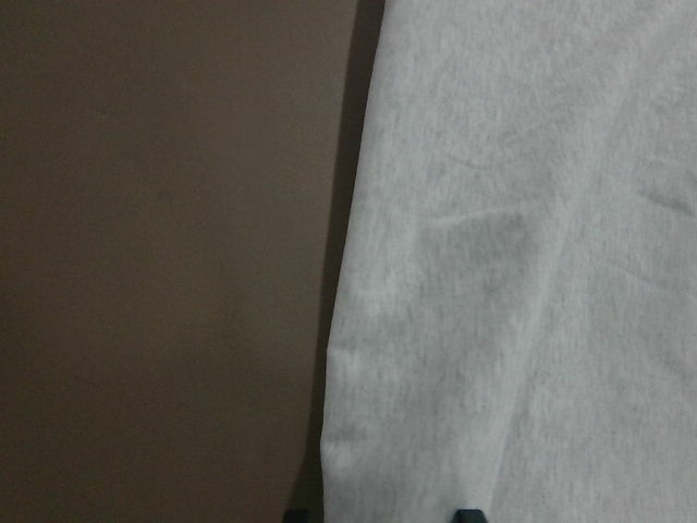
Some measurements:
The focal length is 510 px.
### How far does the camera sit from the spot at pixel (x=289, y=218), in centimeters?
It's 17.8 cm away.

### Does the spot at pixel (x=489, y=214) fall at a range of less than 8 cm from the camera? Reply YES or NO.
NO.

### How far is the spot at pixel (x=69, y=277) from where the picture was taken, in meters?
0.148 m from the camera.

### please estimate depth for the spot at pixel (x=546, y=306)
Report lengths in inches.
Somewhere near 8.5 in.

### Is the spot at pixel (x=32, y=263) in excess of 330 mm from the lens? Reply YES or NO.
NO.

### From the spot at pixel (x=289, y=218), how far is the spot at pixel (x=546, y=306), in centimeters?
Just about 11.7 cm.

